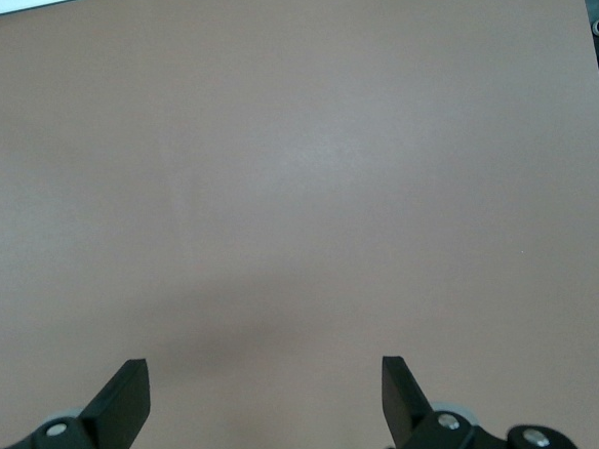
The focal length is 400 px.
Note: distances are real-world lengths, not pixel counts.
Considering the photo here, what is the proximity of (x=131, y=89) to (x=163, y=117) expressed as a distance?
0.071 metres

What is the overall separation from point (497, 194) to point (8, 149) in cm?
84.0

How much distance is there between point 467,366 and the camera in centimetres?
70.4

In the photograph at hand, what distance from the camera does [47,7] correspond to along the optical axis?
645mm

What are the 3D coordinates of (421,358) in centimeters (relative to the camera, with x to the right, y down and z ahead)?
(21.3, 23.5, 70.1)

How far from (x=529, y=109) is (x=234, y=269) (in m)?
0.575

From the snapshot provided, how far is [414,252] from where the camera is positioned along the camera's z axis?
2.260ft

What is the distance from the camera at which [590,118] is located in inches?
26.89

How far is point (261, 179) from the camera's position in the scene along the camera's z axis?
2.209 ft

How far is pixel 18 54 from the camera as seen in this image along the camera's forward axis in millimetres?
648

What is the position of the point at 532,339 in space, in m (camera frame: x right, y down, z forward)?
(0.411, 0.203, 0.705)

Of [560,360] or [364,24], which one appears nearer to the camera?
[364,24]

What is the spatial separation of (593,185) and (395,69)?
1.307ft

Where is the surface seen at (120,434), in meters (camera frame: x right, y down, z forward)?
(-0.057, 0.067, 0.125)

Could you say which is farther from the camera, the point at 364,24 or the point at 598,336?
the point at 598,336

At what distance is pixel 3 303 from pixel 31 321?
0.056 metres

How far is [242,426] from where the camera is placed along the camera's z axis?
0.699 m

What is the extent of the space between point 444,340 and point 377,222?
9.43 inches

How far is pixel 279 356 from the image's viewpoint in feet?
2.274

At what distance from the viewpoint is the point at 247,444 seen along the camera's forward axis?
0.701 meters
